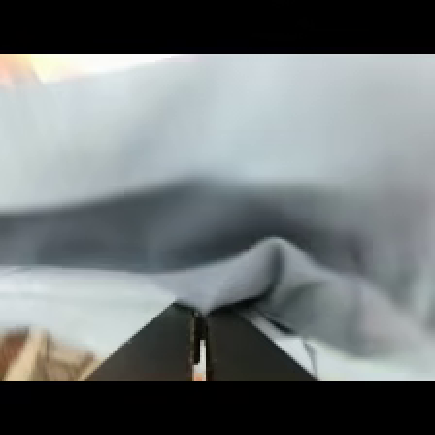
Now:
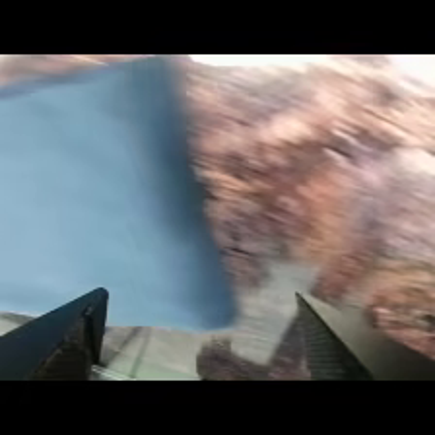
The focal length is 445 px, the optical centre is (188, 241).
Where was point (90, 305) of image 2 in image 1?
on the gripper
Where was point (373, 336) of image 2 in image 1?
on the gripper
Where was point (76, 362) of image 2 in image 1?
on the gripper
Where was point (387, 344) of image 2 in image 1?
on the gripper
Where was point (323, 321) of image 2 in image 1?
on the gripper
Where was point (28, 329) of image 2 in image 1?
on the gripper
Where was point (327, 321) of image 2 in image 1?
on the gripper
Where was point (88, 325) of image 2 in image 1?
on the gripper
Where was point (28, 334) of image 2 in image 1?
on the gripper
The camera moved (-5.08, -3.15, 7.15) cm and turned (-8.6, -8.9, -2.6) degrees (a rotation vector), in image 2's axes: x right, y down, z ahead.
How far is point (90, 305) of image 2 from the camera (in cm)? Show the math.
In image 1: it moves with the camera, so can't triangulate
Depth ≈ 14.5 cm
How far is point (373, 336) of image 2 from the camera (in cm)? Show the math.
In image 1: it moves with the camera, so can't triangulate
Depth ≈ 12.4 cm
